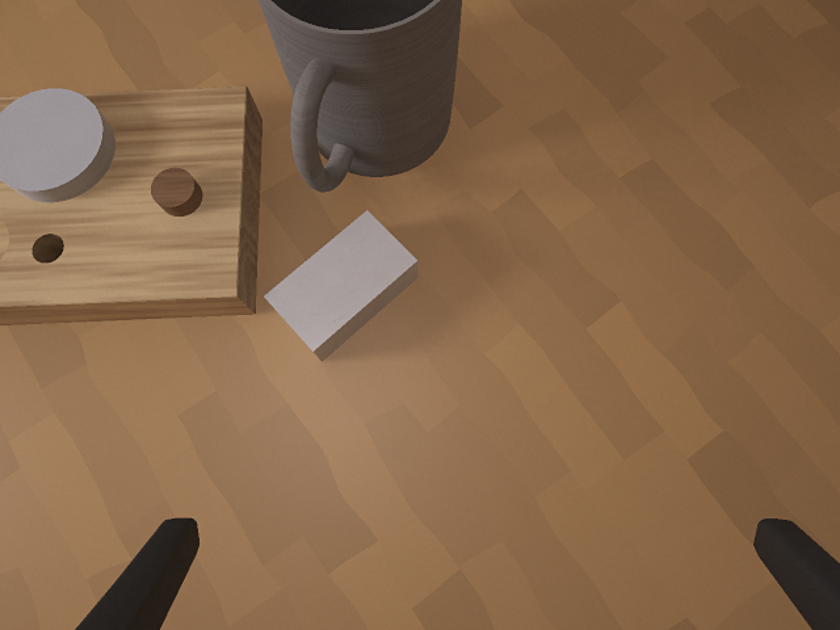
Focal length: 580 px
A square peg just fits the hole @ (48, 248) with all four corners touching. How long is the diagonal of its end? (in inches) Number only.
0.5
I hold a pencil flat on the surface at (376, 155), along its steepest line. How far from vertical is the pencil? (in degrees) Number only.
2
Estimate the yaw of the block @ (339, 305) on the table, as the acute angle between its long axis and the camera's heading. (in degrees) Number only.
50
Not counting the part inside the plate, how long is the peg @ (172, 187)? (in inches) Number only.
0.4
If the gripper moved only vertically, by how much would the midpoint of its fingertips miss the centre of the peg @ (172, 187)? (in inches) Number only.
6.9
